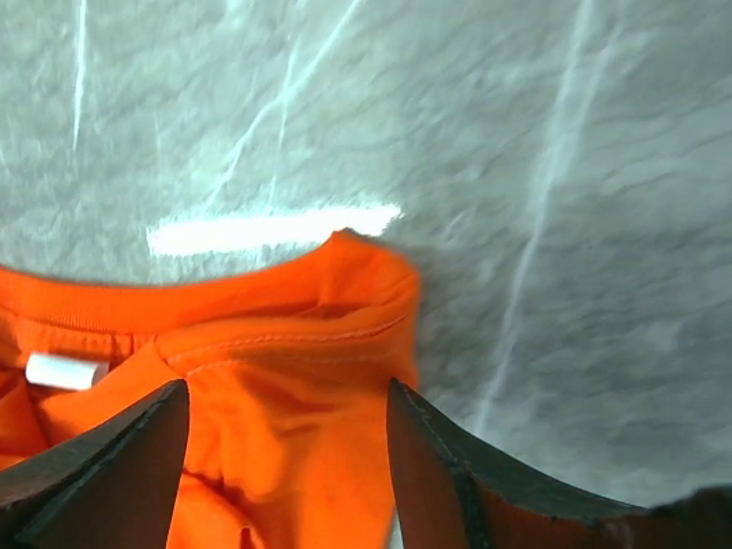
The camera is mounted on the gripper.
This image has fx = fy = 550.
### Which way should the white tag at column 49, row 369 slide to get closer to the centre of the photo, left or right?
right

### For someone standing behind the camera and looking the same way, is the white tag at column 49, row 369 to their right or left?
left

